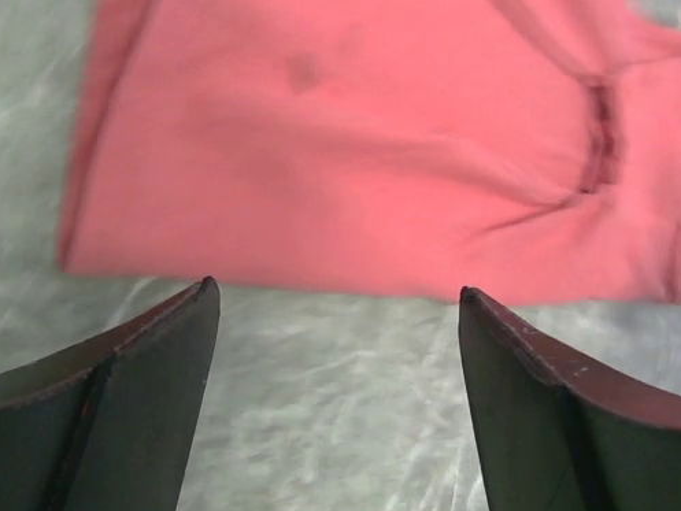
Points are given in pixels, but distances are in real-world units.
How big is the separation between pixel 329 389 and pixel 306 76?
0.158 meters

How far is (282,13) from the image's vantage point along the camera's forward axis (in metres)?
0.241

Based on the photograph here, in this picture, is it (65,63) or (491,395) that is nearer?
(491,395)

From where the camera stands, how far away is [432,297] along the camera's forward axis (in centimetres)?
33.0

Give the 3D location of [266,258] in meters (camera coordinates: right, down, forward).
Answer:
(-0.033, 0.001, 0.243)

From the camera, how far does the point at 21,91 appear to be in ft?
0.594

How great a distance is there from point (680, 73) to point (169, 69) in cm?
50.9

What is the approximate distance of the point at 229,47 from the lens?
0.224m

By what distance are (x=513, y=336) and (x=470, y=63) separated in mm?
270

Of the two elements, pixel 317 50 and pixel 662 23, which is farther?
pixel 662 23

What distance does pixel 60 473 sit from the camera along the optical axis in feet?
0.249

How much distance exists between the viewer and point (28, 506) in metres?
0.070

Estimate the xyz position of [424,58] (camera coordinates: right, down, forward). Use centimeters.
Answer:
(4.8, -11.4, 30.4)

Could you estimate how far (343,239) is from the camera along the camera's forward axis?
0.270 m

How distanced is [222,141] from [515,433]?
0.171 m

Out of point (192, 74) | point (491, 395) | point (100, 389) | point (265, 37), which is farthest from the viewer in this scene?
point (265, 37)

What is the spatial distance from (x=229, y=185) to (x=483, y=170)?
0.180m

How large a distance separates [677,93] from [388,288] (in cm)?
41.1

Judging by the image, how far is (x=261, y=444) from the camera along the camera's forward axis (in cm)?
25.8

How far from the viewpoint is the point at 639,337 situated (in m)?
0.556

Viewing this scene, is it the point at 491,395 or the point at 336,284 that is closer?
the point at 491,395

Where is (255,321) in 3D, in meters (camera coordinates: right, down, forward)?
(-0.039, 0.030, 0.250)

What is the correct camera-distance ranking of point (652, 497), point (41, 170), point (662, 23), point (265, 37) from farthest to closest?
1. point (662, 23)
2. point (265, 37)
3. point (41, 170)
4. point (652, 497)
